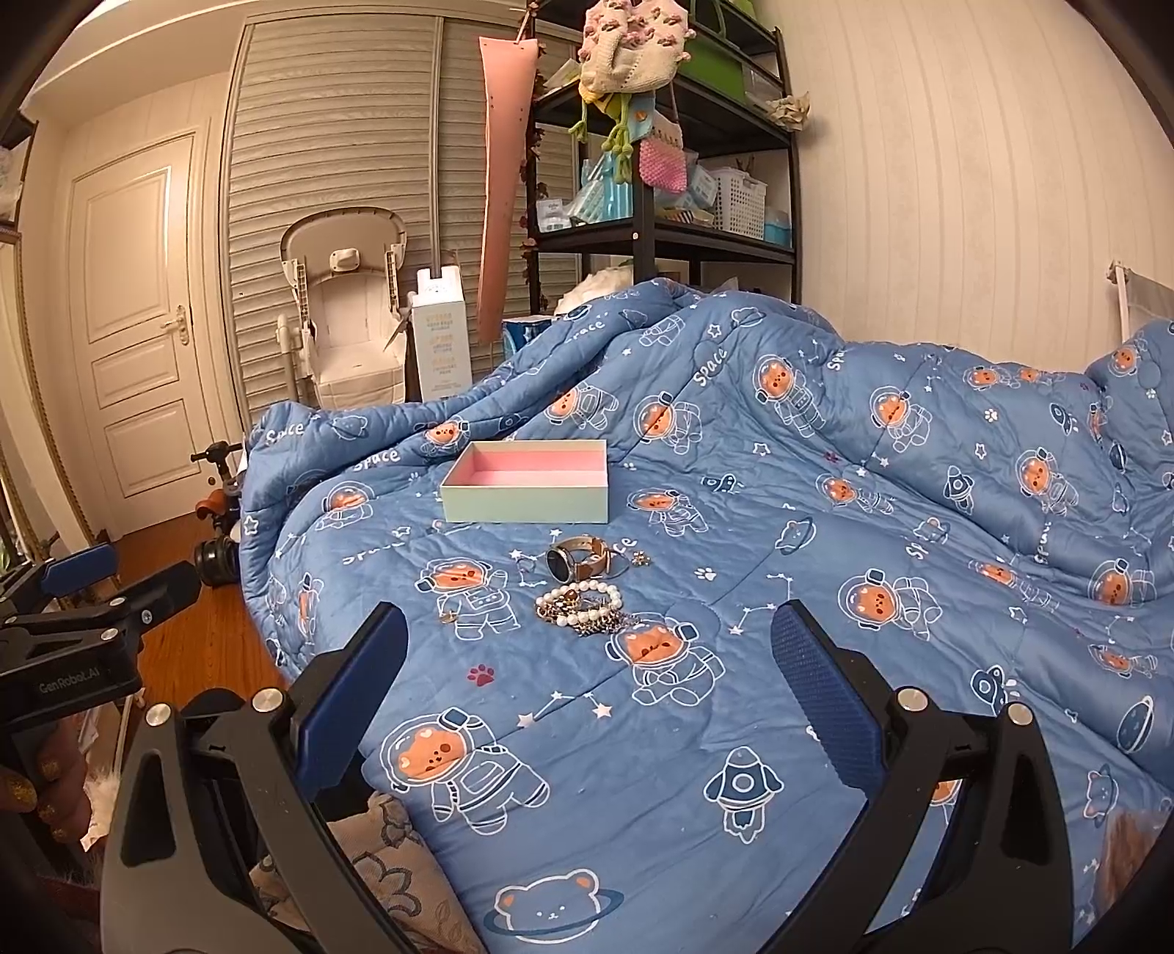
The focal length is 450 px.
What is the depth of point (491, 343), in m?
1.189
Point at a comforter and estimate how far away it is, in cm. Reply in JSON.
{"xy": [972, 521], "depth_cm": 44.1}
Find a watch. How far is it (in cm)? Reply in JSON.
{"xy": [564, 564], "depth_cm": 43.0}
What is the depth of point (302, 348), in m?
1.302
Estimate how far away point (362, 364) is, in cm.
141.2
